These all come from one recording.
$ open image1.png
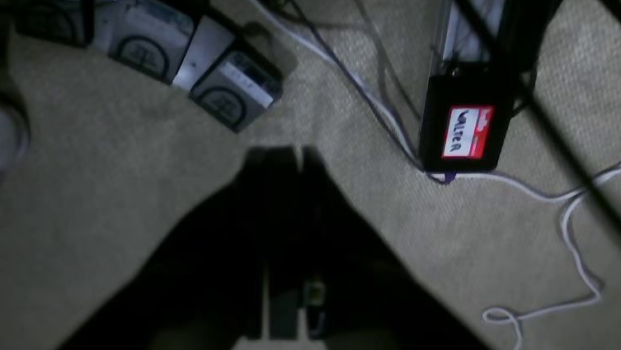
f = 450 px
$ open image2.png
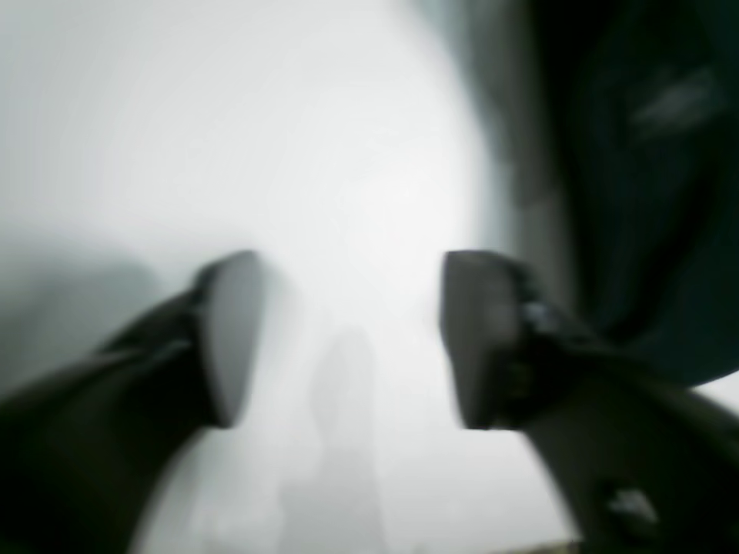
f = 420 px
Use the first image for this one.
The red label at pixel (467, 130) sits 560 mm from the camera.
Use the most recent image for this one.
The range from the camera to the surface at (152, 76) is 180 mm.
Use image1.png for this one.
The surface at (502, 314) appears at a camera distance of 804 mm.
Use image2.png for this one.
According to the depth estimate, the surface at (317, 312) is 179 mm from the camera.
